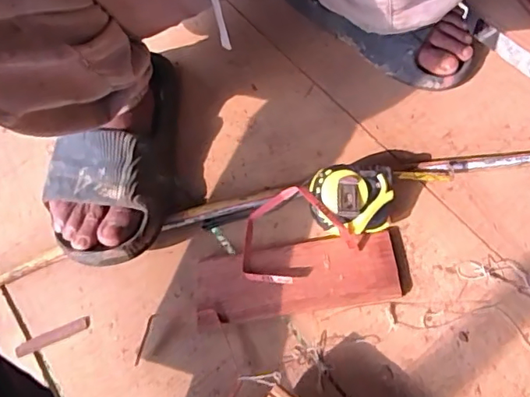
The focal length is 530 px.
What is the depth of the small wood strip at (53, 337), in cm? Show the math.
Opposite edges: (15, 353), (90, 320)
True span ≈ 7.7 cm
Span in the image = sqrt((90 - 15)^2 + (353 - 320)^2) = 82 px
Depth = focal length * true span / span in the image = 530 * 7.7 / 82 = 49.8 cm
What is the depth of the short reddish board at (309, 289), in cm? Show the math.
Opposite edges: (194, 293), (399, 265)
True span ≈ 19.7 cm
Span in the image = sqrt((399 - 194)^2 + (293 - 265)^2) = 207 px
Depth = focal length * true span / span in the image = 530 * 19.7 / 207 = 50.4 cm
